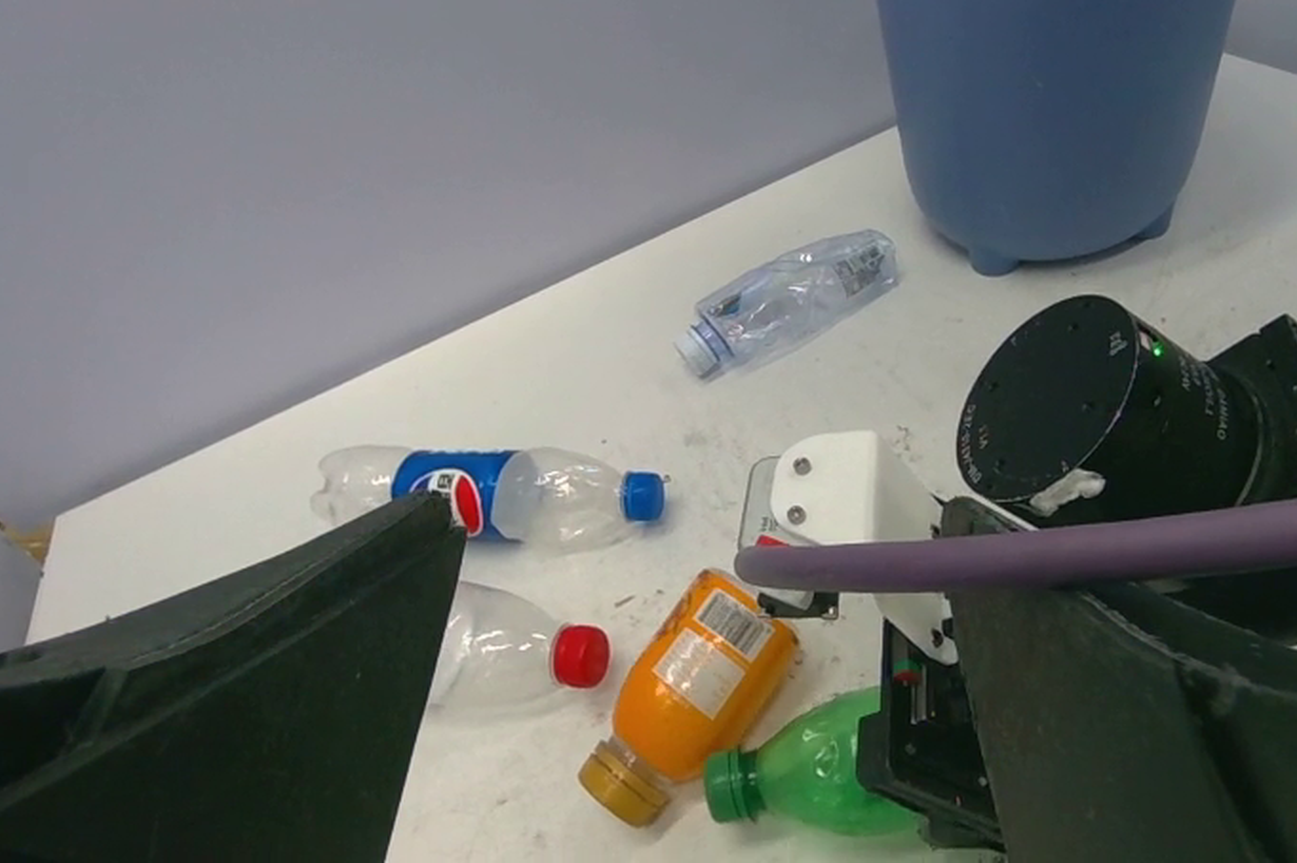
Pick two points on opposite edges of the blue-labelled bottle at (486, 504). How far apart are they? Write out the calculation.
Real size ≈ 5.5 cm
Edges: (483, 539), (493, 452)
Apparent size = √((493 − 483)² + (539 − 452)²) = 88 px
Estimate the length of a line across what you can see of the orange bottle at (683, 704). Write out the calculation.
Real size ≈ 6.0 cm
Edges: (633, 668), (738, 743)
Apparent size = √((738 − 633)² + (743 − 668)²) = 129 px
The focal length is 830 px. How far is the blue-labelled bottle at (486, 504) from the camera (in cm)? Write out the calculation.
Depth = focal length × real size ÷ apparent size = 830 × 5.5 ÷ 88 = 51.9 cm
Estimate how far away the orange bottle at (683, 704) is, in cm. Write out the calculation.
Depth = focal length × real size ÷ apparent size = 830 × 6.0 ÷ 129 = 38.6 cm
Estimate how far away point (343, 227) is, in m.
0.648
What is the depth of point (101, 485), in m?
0.685
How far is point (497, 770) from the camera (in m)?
0.432
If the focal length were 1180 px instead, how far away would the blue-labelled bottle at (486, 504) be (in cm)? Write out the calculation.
Depth = focal length × real size ÷ apparent size = 1180 × 5.5 ÷ 88 = 73.8 cm
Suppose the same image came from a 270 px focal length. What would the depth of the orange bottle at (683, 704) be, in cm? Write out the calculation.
Depth = focal length × real size ÷ apparent size = 270 × 6.0 ÷ 129 = 12.6 cm
